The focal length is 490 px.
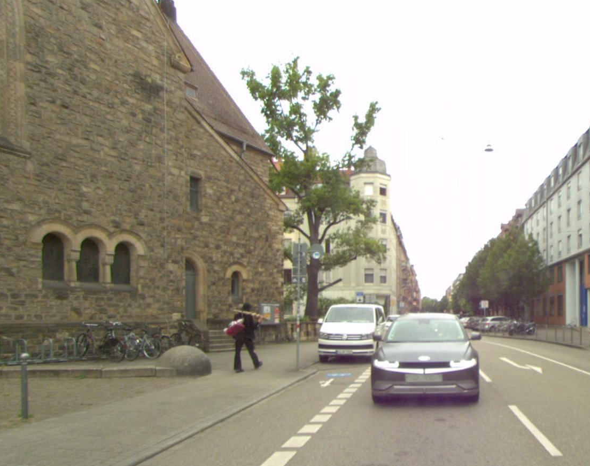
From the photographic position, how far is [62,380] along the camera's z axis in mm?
11832

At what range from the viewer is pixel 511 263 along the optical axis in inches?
1917

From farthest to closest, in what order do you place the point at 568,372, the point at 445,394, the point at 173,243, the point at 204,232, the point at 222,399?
the point at 204,232 → the point at 173,243 → the point at 568,372 → the point at 222,399 → the point at 445,394

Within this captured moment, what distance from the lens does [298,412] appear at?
8.46 metres

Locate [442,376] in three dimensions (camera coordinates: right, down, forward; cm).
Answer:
(236, 227, 733)

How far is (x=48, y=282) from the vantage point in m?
16.8

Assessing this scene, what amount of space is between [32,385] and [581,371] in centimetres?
1383

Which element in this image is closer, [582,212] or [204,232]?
[204,232]

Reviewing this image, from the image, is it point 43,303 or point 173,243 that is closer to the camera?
point 43,303

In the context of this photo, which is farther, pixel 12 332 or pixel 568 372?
pixel 12 332

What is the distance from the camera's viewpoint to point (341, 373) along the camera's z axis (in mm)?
13724

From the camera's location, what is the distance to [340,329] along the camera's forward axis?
50.3ft

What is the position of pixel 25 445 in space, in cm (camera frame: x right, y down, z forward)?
(-323, 271, 685)

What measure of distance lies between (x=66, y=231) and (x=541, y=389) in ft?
47.1

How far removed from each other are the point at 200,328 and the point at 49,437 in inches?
452

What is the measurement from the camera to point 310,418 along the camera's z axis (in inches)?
312

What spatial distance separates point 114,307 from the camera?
1767 centimetres

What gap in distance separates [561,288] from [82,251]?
152 feet

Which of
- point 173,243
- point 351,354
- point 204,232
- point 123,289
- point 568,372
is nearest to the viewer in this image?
point 568,372

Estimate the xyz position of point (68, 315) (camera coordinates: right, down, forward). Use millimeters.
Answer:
(-6368, 2616, 16631)

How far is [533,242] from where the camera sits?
5008cm

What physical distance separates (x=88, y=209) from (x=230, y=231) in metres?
6.66

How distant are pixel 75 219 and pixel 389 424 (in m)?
13.1
